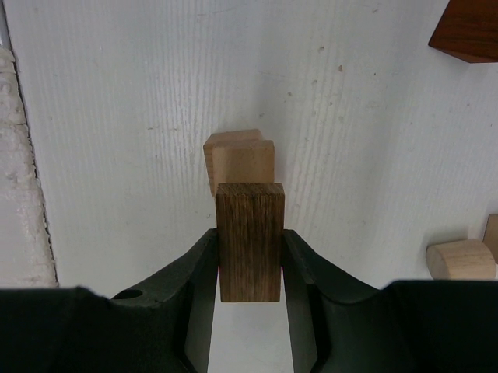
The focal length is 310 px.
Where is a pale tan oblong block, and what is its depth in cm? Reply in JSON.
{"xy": [241, 159], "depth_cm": 14.5}
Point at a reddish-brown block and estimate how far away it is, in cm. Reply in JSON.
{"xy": [467, 31], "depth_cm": 15.8}
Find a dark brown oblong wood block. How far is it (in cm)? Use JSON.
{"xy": [250, 206], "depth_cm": 12.8}
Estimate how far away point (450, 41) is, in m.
0.163
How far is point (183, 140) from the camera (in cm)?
18.9
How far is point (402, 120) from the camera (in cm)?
18.3
